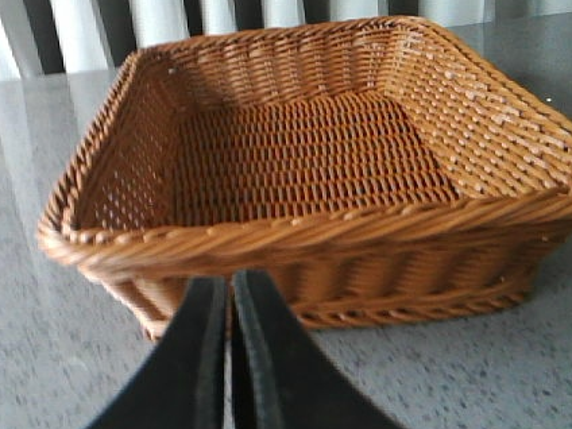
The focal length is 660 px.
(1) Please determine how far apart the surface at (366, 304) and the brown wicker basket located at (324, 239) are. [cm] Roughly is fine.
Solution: 6 cm
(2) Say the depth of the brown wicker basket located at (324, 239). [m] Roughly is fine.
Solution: 0.25 m
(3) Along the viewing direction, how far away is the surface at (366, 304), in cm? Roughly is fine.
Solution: 29 cm
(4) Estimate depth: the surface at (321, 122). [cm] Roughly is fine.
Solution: 49 cm
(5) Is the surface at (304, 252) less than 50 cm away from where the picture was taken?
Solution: yes
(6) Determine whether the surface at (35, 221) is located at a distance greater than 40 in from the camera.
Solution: no
